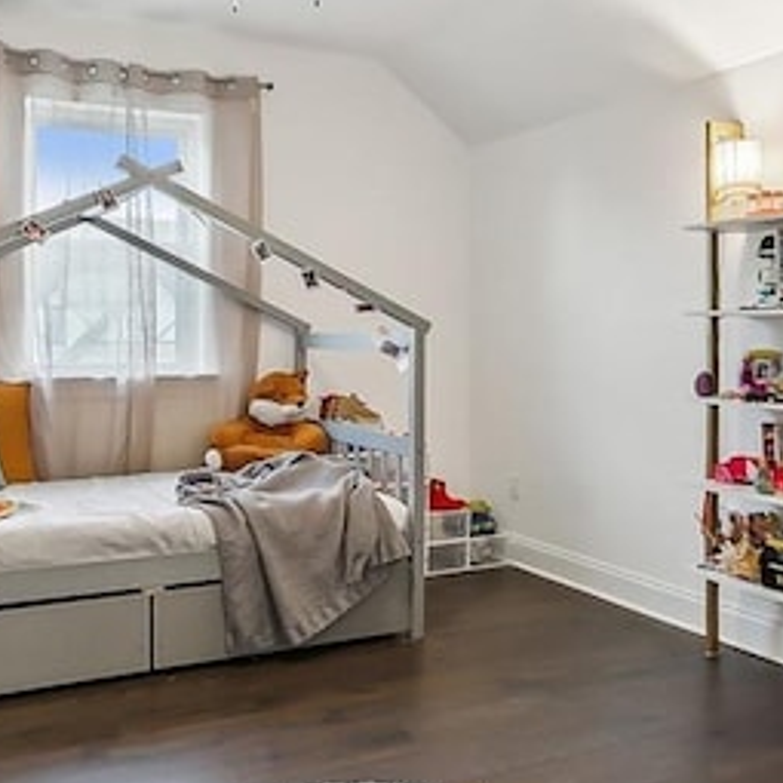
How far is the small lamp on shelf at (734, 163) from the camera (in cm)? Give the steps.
Edges: (733, 120), (733, 218)
Actual size ≈ 34.1 cm
Apparent size = 218 - 120 = 98 px
Focal length ≈ 940 px
Depth = focal length × actual size / apparent size = 940 × 34.1 / 98 = 327.1 cm
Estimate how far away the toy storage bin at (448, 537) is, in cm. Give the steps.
Edges: (448, 509), (448, 572)
Actual size ≈ 29.9 cm
Apparent size = 572 - 509 = 63 px
Depth = focal length × actual size / apparent size = 940 × 29.9 / 63 = 446.1 cm
